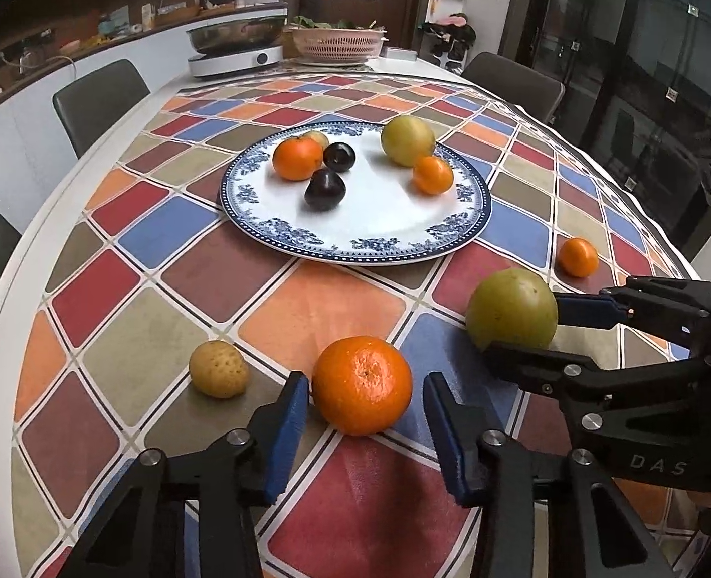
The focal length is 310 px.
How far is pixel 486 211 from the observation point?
0.211 metres

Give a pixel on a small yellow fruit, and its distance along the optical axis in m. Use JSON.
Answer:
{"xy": [218, 369], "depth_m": 0.116}

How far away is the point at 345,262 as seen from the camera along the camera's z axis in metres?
0.167

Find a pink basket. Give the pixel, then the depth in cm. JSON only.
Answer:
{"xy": [336, 43], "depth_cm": 53.9}

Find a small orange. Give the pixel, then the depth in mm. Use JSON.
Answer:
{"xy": [577, 258], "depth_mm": 182}

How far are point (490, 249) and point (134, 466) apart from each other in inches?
9.04

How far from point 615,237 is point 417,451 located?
32.6cm

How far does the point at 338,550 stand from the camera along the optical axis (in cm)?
8.9

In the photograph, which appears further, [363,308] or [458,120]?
[458,120]

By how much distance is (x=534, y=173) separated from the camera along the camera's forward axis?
1.018ft

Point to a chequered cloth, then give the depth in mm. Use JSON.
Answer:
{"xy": [318, 301], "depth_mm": 166}

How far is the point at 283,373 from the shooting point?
0.455ft

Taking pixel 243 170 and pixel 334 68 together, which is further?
pixel 334 68

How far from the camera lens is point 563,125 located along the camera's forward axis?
1221 mm

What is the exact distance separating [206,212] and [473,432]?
22.4cm

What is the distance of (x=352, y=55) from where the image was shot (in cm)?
58.7

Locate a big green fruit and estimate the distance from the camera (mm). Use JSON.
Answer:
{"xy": [513, 310], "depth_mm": 125}

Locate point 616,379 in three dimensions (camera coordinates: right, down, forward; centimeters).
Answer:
(8.8, 2.9, 7.2)

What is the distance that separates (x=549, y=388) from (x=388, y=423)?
0.065 m

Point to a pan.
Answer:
(237,35)

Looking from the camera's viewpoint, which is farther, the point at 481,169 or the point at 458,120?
the point at 458,120

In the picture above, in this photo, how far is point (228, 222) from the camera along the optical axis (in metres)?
0.205

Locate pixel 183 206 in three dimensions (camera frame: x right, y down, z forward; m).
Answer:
(-0.140, -0.068, 0.218)
